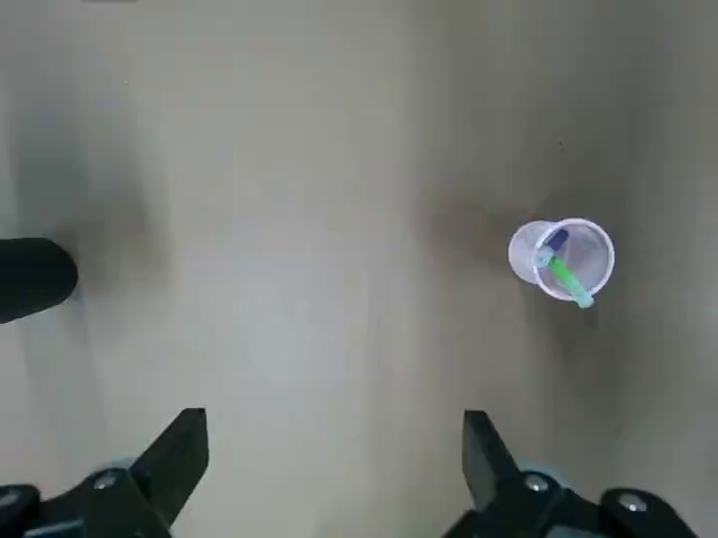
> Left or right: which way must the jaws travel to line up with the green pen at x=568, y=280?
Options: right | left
right
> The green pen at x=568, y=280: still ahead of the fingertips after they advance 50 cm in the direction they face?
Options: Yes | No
No
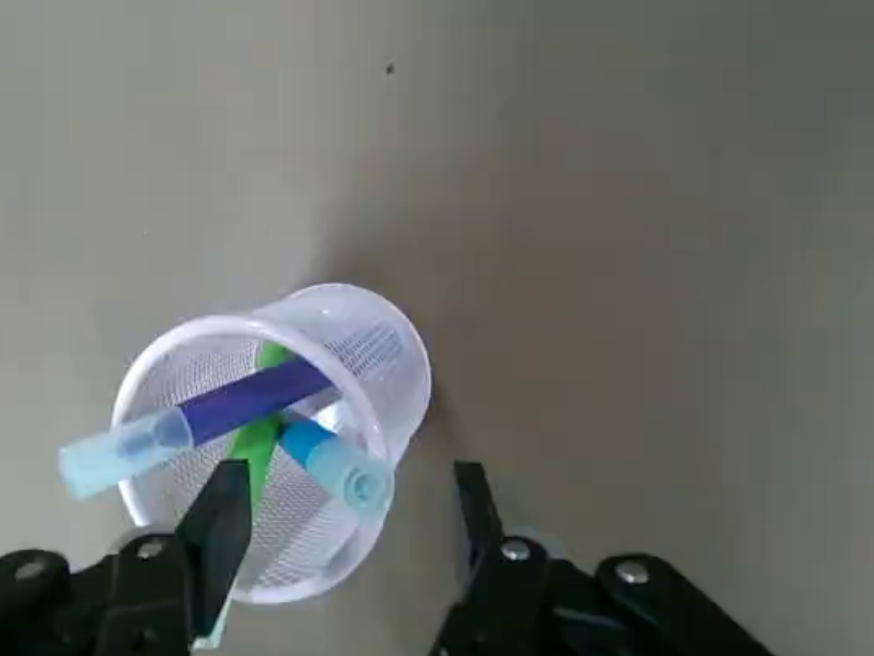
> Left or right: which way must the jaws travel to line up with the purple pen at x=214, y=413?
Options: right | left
left
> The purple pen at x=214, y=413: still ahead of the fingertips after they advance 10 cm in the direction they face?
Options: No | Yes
No
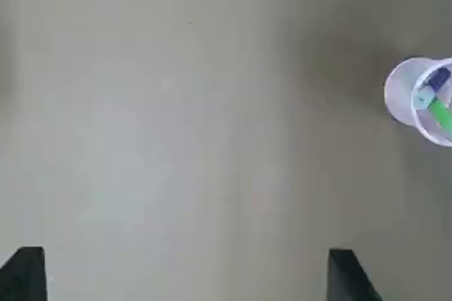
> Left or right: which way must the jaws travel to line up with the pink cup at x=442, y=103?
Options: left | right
right
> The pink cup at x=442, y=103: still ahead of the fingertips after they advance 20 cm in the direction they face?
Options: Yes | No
Yes
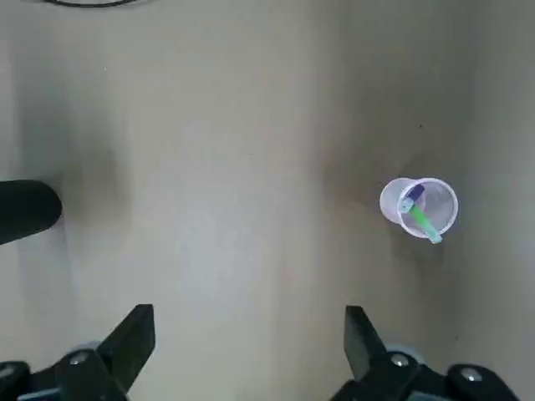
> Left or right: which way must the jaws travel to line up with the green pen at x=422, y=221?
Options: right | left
right
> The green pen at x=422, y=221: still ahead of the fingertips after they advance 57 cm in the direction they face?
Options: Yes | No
No
